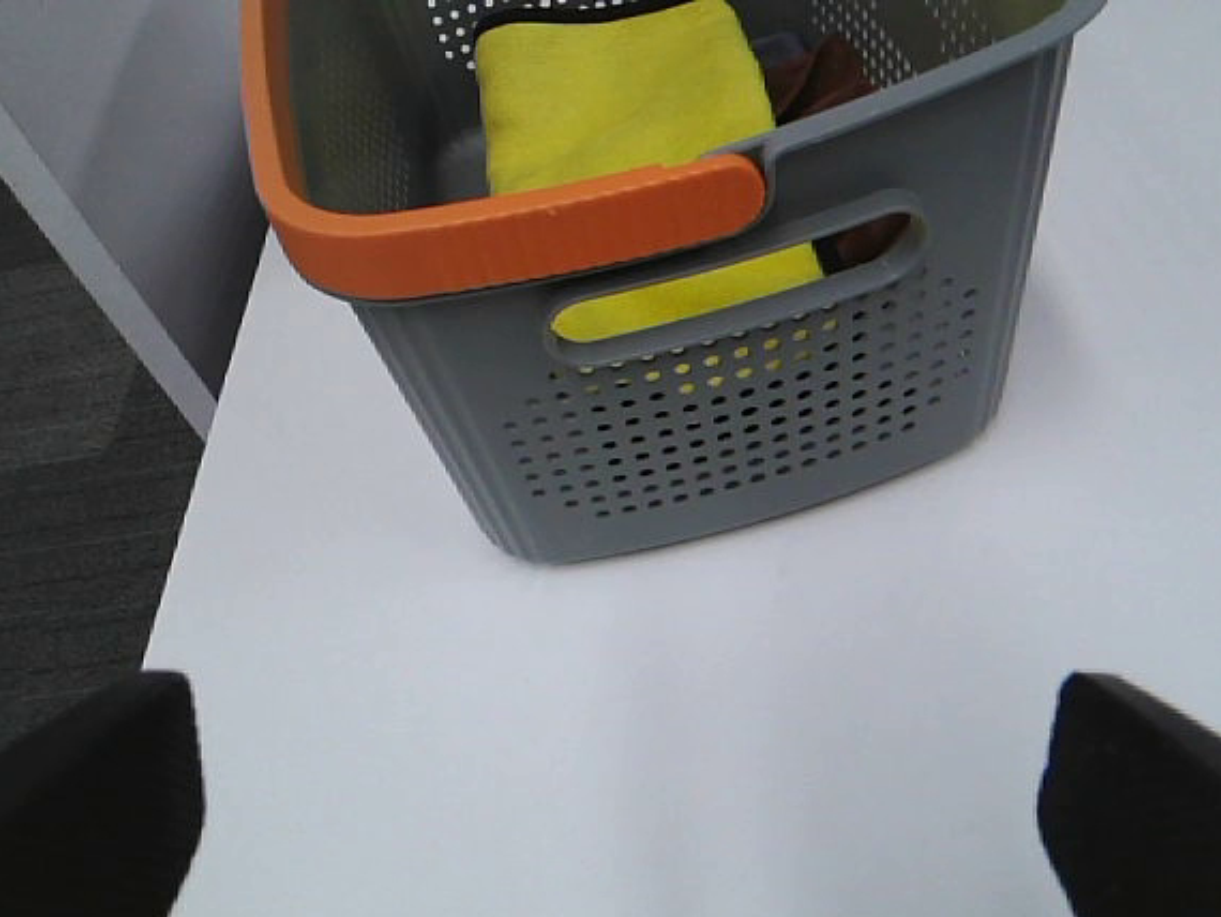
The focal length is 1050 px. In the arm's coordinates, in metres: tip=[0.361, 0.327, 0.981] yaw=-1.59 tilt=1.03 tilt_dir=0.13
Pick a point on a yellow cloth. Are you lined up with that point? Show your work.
Yellow cloth: at (632, 110)
Going straight down, the gripper lands: below the image
Offset right in the image ≈ -0.034 m
Offset up in the image ≈ 0.378 m
Image right, in the arm's axes = (cos(yaw), sin(yaw)) = (cos(-1.59), sin(-1.59)) = (-0.019, -1.000)
Image up, in the arm's axes = (-sin(yaw), cos(yaw)) = (1.000, -0.019)
Move = offset right * image right + offset up * image up = -0.034 * (-0.019, -1.000) + 0.378 * (1.000, -0.019) = (0.379, 0.027) m
Goal = tip + move = (0.361, 0.327) + (0.379, 0.027) = (0.740, 0.354) m
Length of the move = sqrt(0.379^2 + 0.027^2) = 0.380 m
Lined up (within 0.02 m)? 0.380 >= 0.02, so no
